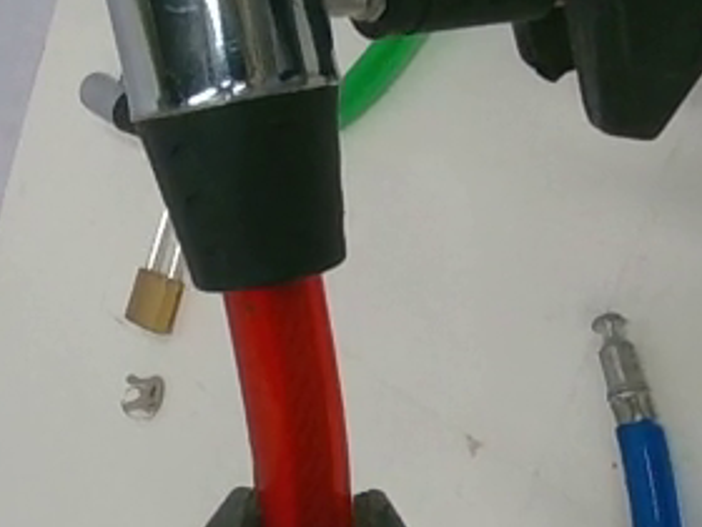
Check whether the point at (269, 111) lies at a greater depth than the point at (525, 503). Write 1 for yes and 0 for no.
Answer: 0
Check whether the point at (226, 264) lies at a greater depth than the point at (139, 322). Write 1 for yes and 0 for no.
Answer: 0
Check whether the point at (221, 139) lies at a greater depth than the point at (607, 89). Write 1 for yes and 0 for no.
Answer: 0
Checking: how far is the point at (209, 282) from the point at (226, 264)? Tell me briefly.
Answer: I get 0.004 m.
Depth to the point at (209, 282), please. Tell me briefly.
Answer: The camera is 0.116 m from the point at (209, 282).
